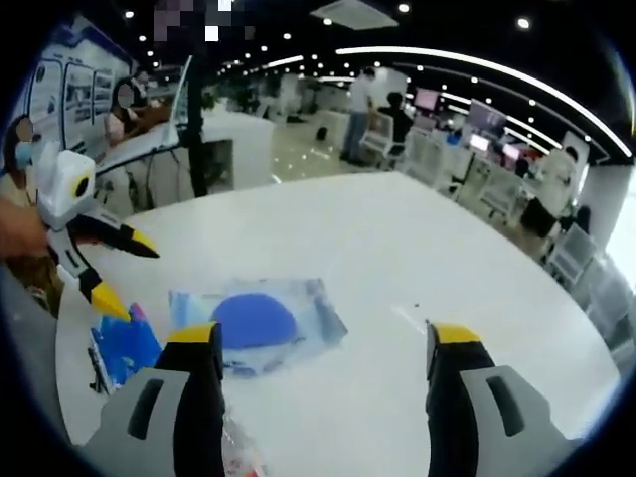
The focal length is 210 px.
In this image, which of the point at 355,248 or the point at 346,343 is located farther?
the point at 355,248

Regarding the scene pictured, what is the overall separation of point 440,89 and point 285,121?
3932 mm

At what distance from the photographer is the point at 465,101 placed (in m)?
3.152

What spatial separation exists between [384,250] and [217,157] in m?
1.928

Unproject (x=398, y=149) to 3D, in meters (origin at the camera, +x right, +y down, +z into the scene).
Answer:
(1.042, -1.161, 2.479)

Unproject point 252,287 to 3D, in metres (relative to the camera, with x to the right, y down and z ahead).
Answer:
(-0.094, 0.070, 0.290)

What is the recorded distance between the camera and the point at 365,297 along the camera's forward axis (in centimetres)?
30.7

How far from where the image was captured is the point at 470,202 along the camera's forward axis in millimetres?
2342

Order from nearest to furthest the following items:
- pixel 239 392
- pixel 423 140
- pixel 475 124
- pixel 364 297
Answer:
1. pixel 239 392
2. pixel 364 297
3. pixel 423 140
4. pixel 475 124

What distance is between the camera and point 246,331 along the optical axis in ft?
0.748

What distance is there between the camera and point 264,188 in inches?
21.94

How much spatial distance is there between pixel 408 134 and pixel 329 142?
2.310 meters

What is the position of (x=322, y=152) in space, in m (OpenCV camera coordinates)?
(0.082, -1.633, 3.827)

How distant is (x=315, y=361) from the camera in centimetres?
21.8

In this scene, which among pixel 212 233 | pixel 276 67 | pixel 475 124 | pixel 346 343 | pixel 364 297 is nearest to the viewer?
pixel 346 343

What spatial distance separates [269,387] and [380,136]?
9.360 feet

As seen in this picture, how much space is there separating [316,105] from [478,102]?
12.961 ft

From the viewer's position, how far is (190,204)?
1.480 ft

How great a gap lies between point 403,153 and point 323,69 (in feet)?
11.845

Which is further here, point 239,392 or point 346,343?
point 346,343

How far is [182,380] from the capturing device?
0.180 ft

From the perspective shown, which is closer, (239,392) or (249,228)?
(239,392)

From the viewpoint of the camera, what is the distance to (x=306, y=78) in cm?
430.6
